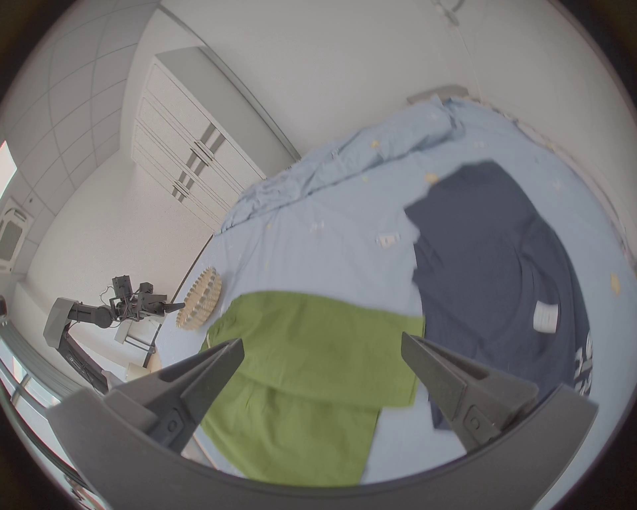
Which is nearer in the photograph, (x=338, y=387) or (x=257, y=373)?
(x=338, y=387)

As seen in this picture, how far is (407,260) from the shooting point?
0.28 m

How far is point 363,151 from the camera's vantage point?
21.30 inches

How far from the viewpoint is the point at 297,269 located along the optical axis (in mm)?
438

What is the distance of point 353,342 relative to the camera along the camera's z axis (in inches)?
9.38

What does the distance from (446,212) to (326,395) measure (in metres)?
0.37

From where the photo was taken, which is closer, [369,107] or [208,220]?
[369,107]

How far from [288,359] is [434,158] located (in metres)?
0.60

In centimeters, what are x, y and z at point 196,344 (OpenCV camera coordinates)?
(-44.0, 32.5, 50.1)

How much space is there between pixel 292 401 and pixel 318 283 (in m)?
0.23

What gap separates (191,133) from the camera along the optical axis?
1068mm

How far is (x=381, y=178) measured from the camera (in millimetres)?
471

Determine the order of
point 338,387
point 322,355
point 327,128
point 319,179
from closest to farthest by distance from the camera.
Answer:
point 338,387
point 322,355
point 319,179
point 327,128

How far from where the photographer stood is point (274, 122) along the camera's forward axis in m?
1.36

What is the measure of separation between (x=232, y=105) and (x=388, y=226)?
1652 millimetres

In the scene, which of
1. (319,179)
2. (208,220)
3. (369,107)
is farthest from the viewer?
(208,220)

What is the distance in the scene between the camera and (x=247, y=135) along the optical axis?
3.954ft

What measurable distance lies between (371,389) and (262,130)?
72.93 inches

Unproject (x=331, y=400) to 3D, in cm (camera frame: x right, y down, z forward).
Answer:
(1.9, 19.5, 18.8)

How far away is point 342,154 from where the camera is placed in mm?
612

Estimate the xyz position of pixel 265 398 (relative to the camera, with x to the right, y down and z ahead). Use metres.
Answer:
(-0.093, 0.253, 0.243)

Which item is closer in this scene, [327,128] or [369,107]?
[369,107]

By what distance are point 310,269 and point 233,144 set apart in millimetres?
1324
